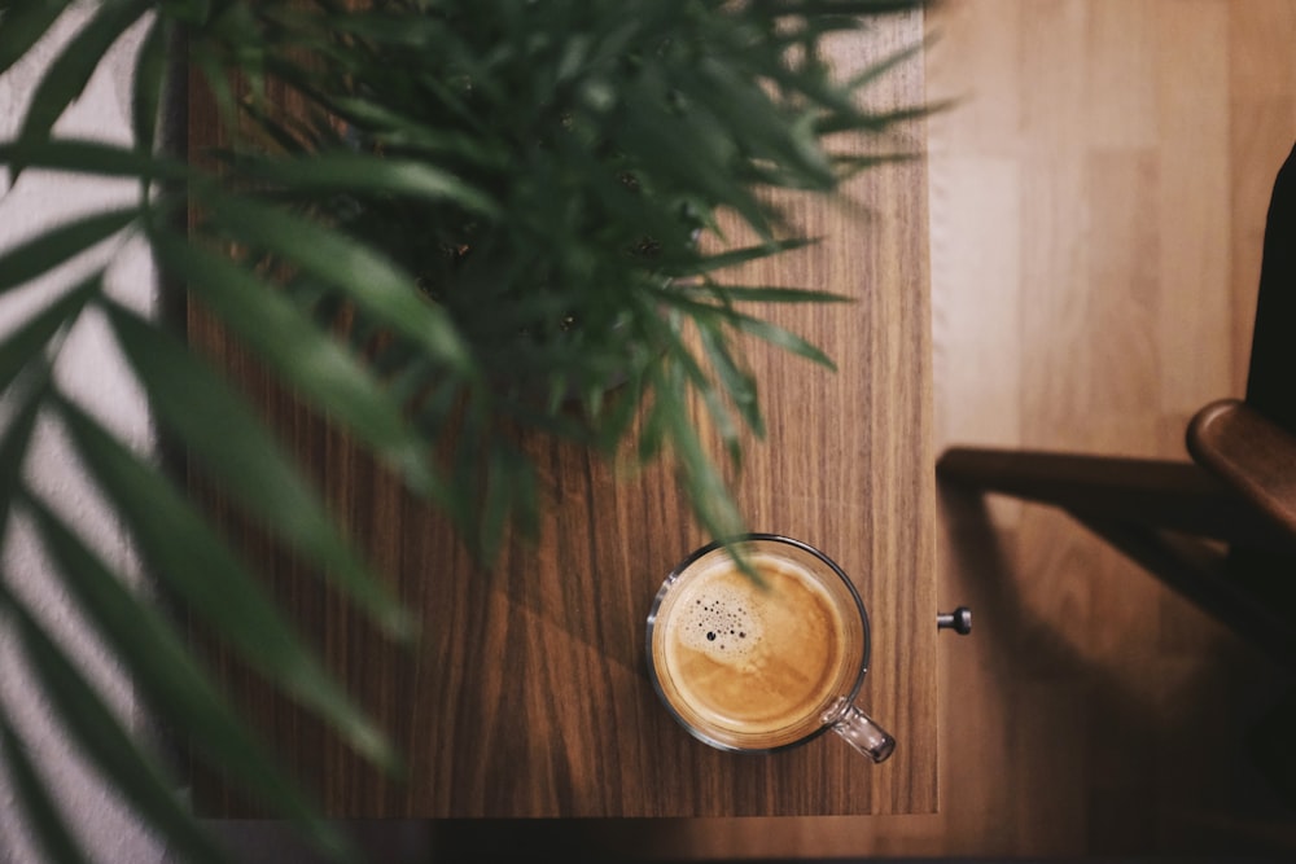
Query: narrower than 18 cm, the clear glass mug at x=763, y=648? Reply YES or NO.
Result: YES
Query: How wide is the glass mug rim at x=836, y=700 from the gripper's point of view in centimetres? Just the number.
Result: 8.3
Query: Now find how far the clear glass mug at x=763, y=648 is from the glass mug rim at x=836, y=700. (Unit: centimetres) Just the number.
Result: 3.3
